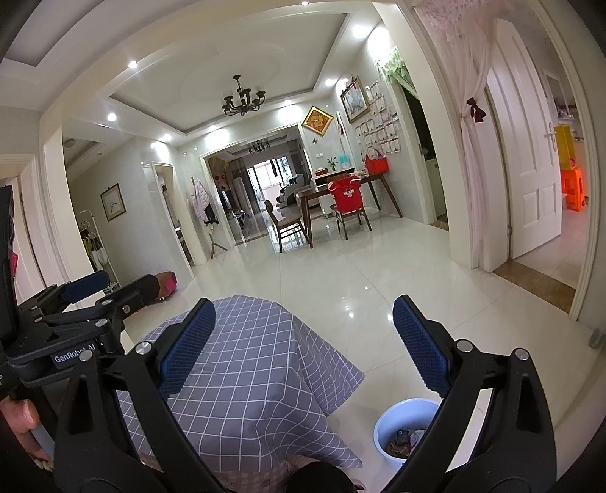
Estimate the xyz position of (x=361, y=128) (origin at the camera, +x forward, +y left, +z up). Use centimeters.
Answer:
(348.5, -94.7, 173.1)

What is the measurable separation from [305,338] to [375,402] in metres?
0.647

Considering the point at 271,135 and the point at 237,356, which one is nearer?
the point at 237,356

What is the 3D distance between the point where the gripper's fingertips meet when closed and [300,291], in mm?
2043

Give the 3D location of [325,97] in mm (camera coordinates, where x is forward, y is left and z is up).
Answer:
(4272, -453, 2846)

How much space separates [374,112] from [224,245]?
12.053ft

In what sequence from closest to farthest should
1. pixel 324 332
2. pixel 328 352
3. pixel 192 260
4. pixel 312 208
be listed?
pixel 328 352 → pixel 324 332 → pixel 192 260 → pixel 312 208

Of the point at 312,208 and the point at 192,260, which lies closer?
the point at 192,260

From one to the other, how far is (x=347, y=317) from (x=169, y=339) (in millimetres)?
1587

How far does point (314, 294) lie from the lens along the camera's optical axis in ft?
6.523

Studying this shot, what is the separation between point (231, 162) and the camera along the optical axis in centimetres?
497.1

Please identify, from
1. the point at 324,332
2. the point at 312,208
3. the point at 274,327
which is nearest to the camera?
the point at 274,327

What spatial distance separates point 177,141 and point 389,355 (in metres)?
4.760

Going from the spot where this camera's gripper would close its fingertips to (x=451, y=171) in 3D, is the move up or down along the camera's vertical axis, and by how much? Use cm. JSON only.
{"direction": "up", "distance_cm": 47.7}

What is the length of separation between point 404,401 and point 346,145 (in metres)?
4.534

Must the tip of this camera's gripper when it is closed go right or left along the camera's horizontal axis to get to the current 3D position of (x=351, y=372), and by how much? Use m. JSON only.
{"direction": "right", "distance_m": 0.157}

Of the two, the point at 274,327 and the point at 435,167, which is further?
the point at 435,167

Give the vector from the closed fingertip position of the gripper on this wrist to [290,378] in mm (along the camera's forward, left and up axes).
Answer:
(239, 25, -227)

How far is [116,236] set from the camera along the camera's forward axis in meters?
2.767

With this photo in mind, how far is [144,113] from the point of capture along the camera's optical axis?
7.929 feet

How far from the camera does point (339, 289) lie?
192.3cm

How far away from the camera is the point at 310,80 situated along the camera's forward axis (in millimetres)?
3552

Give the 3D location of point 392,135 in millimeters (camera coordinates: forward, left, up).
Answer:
(2661, -1140, 1272)

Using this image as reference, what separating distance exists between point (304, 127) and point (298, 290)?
3514 mm

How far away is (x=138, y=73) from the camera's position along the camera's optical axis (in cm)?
155.2

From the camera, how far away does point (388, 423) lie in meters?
0.540

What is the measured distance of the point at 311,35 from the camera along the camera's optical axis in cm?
207.2
